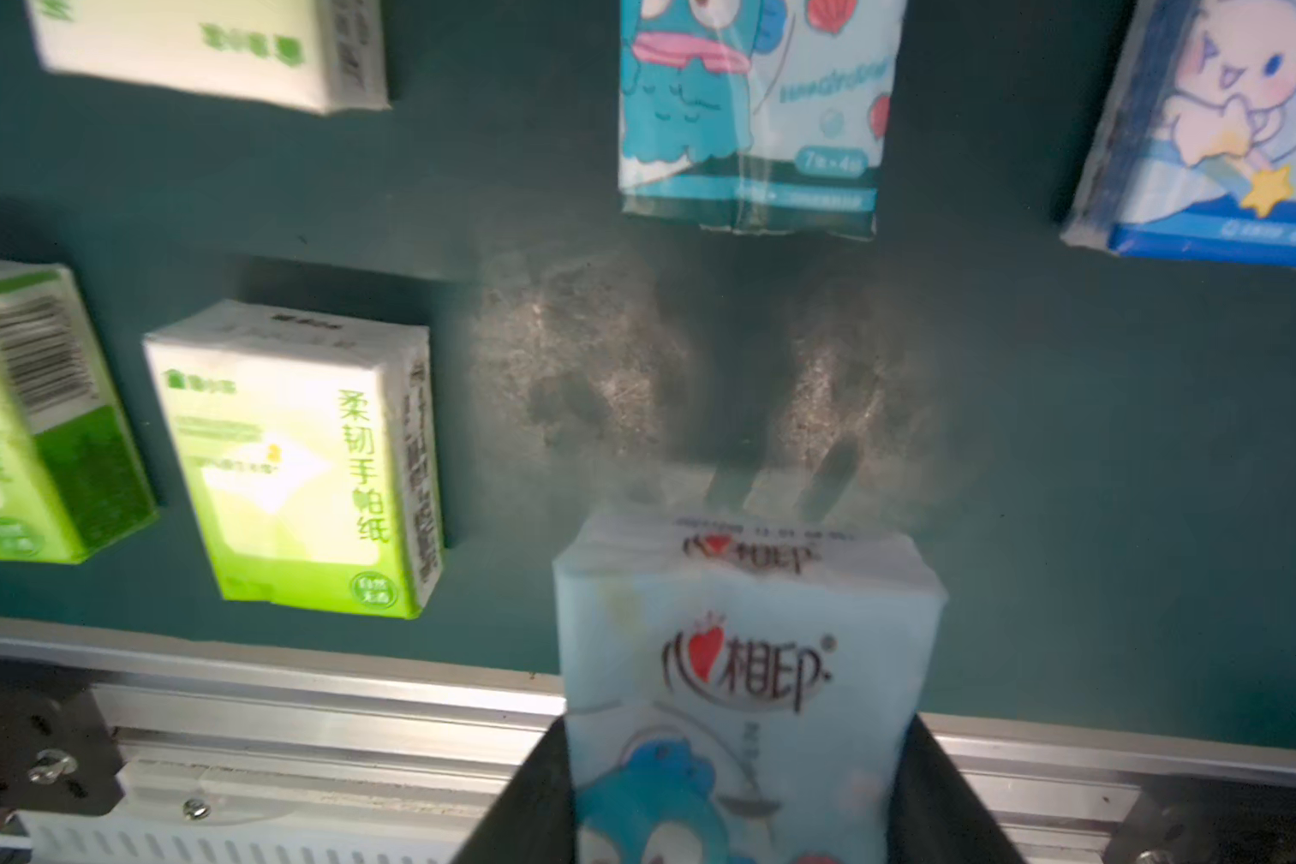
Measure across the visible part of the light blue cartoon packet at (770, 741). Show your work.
Real size ~ 4.4 cm
Opposite edges: (568, 741), (901, 741)
Apparent size = 901 - 568 = 333 px
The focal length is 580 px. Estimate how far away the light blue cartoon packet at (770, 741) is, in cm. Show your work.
Depth = focal length * real size / apparent size = 580 * 4.4 / 333 = 7.7 cm
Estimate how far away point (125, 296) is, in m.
0.152
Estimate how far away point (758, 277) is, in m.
0.149
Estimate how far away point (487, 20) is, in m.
0.127
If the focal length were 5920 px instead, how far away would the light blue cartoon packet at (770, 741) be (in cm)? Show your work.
Depth = focal length * real size / apparent size = 5920 * 4.4 / 333 = 78.2 cm
